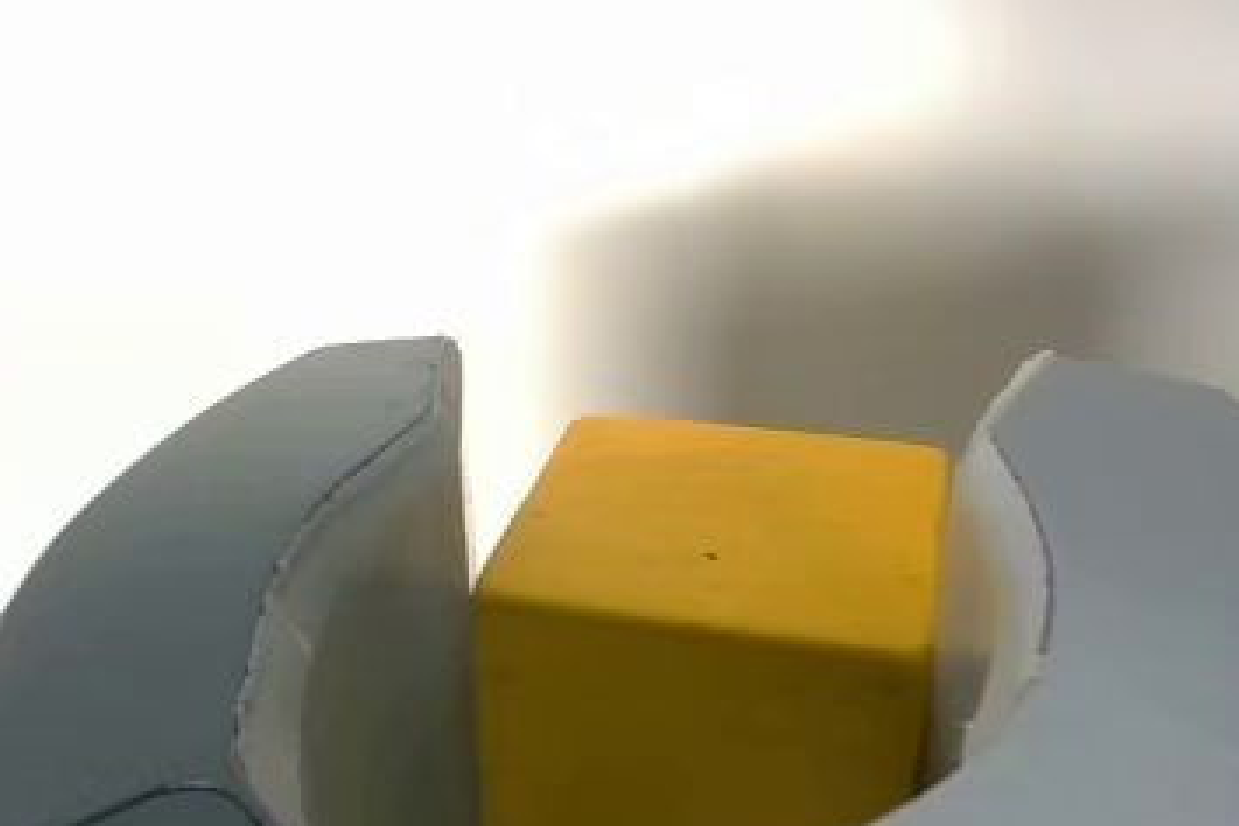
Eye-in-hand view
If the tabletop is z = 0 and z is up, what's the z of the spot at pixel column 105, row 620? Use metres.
0.132m
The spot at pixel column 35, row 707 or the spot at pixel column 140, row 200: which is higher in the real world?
The spot at pixel column 35, row 707
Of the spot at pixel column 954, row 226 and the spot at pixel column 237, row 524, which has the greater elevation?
The spot at pixel column 237, row 524
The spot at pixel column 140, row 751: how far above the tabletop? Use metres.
0.141m
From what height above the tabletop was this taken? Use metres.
0.191m
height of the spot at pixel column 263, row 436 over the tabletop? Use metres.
0.111m
